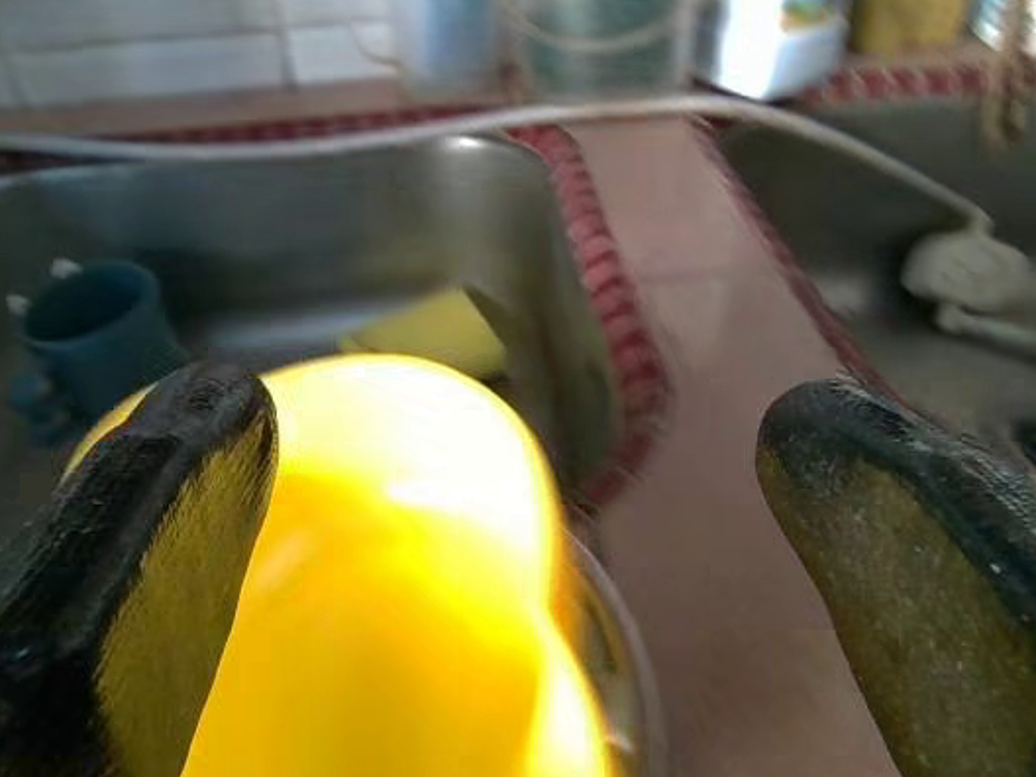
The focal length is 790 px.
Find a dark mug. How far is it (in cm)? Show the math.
Location: (99, 338)
Edges: (12, 385), (157, 288)
Apparent size = sqrt((157 - 12)^2 + (385 - 288)^2) = 174 px
Real size ≈ 9.9 cm
Distance = focal length * real size / apparent size = 790 * 9.9 / 174 = 44.9 cm
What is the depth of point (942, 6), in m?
0.503
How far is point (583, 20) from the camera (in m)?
0.423
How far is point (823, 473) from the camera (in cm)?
8.8
